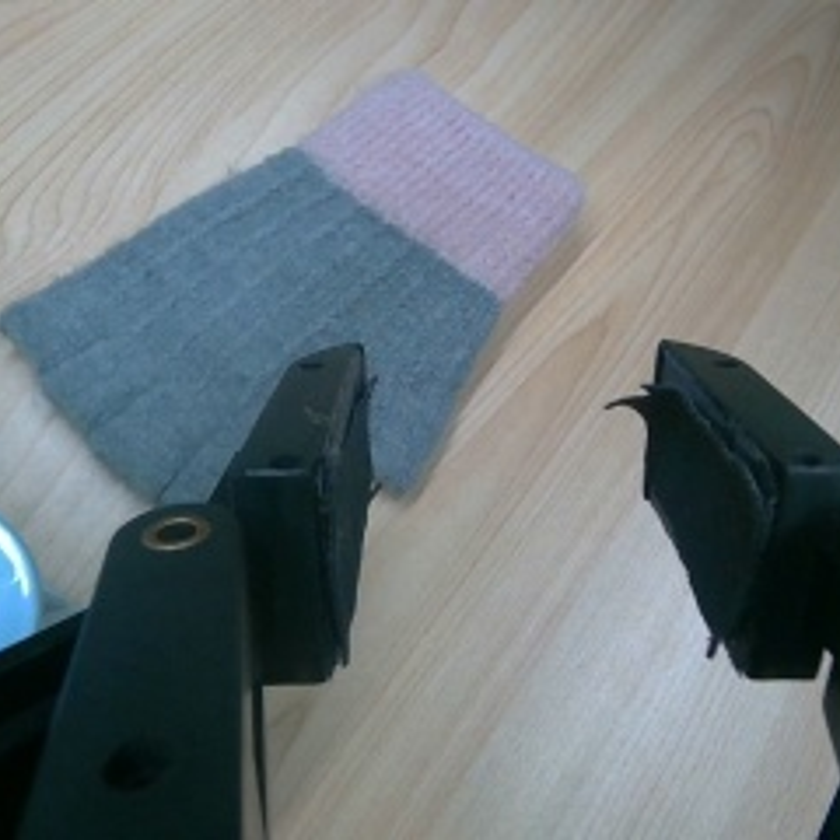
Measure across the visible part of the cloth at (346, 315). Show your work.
Real size ≈ 17.3 cm
Edge pixels: (106, 460), (573, 179)
Size in the image = √((573 - 106)² + (460 - 179)²) = 545 px
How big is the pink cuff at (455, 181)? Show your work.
Real size ≈ 8.3 cm
Edge pixels: (352, 110), (551, 247)
Size in the image = √((551 - 352)² + (247 - 110)²) = 242 px
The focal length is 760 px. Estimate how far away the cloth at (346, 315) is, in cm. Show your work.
Distance = focal length × real size / size in the image = 760 × 17.3 / 545 = 24.1 cm
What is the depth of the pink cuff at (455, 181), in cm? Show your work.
Distance = focal length × real size / size in the image = 760 × 8.3 / 242 = 26.1 cm
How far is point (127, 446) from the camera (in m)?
0.20
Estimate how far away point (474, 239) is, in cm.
24.6
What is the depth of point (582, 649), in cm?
20.3
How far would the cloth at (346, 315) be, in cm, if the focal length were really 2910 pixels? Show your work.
Distance = focal length × real size / size in the image = 2910 × 17.3 / 545 = 92.4 cm
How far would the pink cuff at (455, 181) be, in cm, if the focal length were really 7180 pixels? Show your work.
Distance = focal length × real size / size in the image = 7180 × 8.3 / 242 = 246.3 cm
